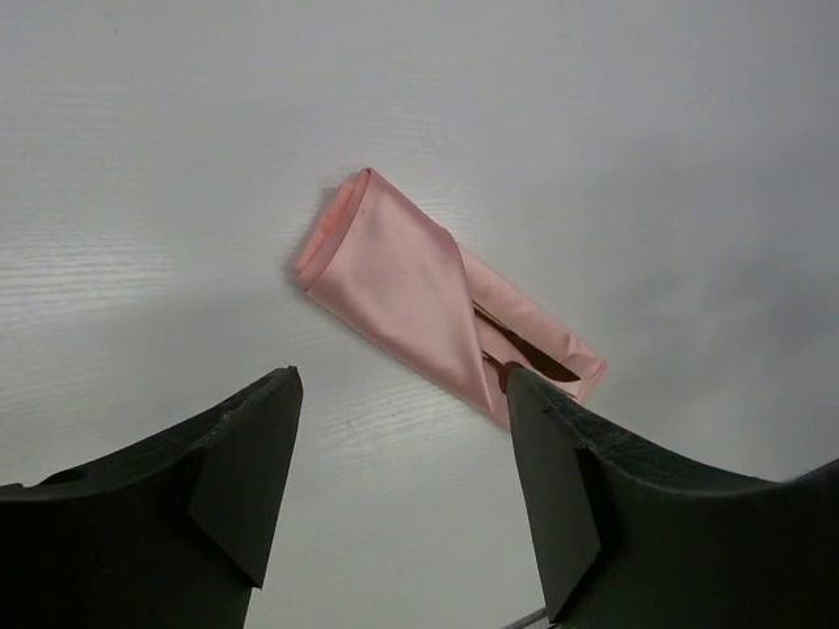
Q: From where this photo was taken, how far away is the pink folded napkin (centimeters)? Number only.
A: 30.9
